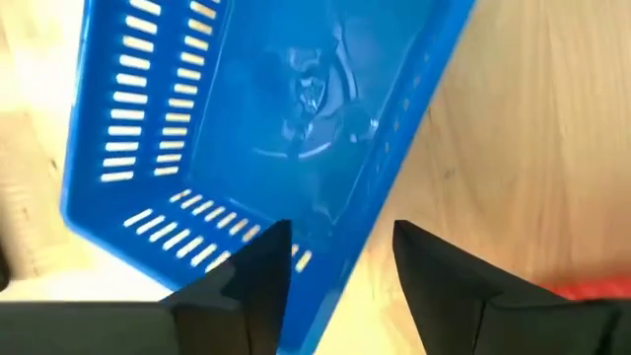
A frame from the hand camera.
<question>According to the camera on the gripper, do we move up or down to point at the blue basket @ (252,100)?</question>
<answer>up</answer>
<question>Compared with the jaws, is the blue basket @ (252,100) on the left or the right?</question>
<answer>left</answer>
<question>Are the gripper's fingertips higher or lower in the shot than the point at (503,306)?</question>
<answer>higher</answer>
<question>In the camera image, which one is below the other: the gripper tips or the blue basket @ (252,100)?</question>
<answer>the gripper tips</answer>
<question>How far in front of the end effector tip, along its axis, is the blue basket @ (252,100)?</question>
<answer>6.1 centimeters</answer>
